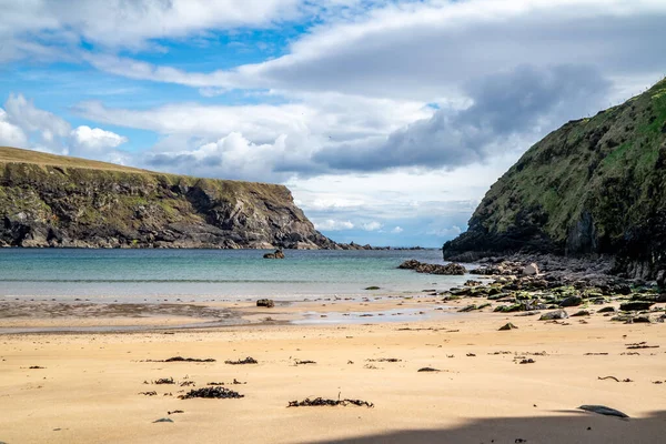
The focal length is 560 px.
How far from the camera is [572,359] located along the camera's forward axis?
1291 cm

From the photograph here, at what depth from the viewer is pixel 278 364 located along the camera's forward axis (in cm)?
1372

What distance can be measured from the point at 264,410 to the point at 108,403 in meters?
2.64

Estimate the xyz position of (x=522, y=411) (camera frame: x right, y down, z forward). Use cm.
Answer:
(256, 256, 756)

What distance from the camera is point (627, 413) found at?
24.4 ft

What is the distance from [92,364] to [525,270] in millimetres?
54703

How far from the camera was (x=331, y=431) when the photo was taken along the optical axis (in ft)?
21.8

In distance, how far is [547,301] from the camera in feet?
102

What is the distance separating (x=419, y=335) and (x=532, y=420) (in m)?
14.2

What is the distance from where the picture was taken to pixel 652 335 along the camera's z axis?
16.5 metres

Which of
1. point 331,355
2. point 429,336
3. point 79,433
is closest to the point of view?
point 79,433

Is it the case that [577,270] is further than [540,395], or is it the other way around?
[577,270]

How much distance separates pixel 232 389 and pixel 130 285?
45890 millimetres

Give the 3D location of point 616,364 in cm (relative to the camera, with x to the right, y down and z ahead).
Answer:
(590, 297, 1163)

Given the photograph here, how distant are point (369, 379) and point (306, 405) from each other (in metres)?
2.84

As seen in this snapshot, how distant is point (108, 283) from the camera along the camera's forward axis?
5447 cm

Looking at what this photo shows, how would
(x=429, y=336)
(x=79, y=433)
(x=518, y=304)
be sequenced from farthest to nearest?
1. (x=518, y=304)
2. (x=429, y=336)
3. (x=79, y=433)

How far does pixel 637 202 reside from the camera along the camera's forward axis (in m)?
55.8

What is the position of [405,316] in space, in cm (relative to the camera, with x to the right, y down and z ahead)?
(388, 506, 2981)

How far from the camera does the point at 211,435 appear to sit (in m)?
6.45

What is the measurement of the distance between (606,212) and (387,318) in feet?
153

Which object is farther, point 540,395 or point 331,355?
point 331,355

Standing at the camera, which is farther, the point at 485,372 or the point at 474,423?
the point at 485,372
